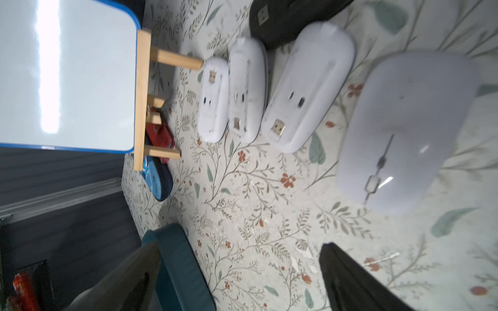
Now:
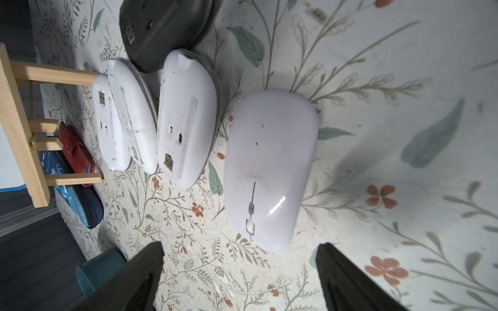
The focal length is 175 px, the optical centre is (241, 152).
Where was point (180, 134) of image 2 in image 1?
[303, 98]
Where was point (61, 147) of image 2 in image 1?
[161, 121]
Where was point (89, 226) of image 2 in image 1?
[160, 198]
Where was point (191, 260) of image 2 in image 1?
[267, 233]
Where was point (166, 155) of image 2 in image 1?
[277, 120]
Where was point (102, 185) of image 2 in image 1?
[177, 163]
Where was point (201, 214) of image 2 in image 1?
[290, 185]
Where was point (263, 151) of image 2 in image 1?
[408, 104]
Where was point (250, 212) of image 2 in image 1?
[379, 167]
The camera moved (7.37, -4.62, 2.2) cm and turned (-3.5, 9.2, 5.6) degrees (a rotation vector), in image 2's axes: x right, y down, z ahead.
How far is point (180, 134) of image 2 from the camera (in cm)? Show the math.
In image 1: (303, 98)
Lens distortion: small
Without the rotation = (303, 98) rotated by (3.5, -9.2, -5.6) degrees = (268, 84)
Disparity in x = 268 - 180 = 88 px
Pixels from centre = 268 - 241 = 27 px
Depth = (focal length * move right - pixels from centre * move ahead) / disparity = (175 * 7.37 - 27 * 2.2) / 88 = (1289.75 - 59.4) / 88 = 1230.35 / 88 = 14.0 cm
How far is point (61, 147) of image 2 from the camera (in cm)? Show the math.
In image 1: (161, 121)
Lens distortion: small
Without the rotation = (161, 121) rotated by (3.5, -9.2, -5.6) degrees = (119, 117)
Disparity in x = 119 - 61 = 58 px
Pixels from centre = 119 - 241 = -122 px
Depth = (focal length * move right - pixels from centre * move ahead) / disparity = (175 * 7.37 - (-122) * 2.2) / 58 = (1289.75 - (-268.4)) / 58 = 1558.15 / 58 = 26.9 cm
